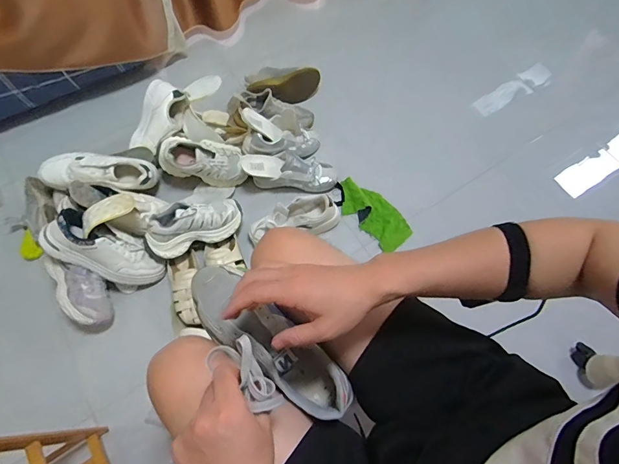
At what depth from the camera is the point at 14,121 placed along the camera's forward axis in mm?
1369

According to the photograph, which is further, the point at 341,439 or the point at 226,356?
the point at 341,439

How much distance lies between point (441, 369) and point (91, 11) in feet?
4.304

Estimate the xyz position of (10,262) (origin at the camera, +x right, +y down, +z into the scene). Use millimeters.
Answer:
(-872, 89, 1117)

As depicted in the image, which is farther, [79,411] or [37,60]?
[37,60]

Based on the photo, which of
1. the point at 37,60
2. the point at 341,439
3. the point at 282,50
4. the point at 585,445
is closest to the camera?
the point at 585,445

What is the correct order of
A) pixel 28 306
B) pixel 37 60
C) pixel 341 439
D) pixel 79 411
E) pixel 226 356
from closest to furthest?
pixel 226 356, pixel 341 439, pixel 79 411, pixel 28 306, pixel 37 60

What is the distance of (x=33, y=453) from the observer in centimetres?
69.0

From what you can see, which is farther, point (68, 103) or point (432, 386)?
point (68, 103)

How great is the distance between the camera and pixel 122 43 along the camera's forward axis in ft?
4.107

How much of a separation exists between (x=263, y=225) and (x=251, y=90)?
1.610 ft

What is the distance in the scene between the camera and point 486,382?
48.2 centimetres

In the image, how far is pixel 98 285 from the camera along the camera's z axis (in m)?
1.006

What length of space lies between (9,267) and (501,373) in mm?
1274

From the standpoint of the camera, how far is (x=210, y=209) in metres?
1.033

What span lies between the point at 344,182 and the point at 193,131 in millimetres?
489

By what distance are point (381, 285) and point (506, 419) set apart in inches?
9.54

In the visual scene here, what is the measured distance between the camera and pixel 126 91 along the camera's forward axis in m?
1.469

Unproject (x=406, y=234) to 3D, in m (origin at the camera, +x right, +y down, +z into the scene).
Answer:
(0.279, 0.008, 1.102)

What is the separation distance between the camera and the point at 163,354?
54.8 centimetres

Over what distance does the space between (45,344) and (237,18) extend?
1.299m

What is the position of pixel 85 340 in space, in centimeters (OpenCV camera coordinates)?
(-59.7, 28.9, 102.0)

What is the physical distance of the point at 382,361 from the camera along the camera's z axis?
501 mm
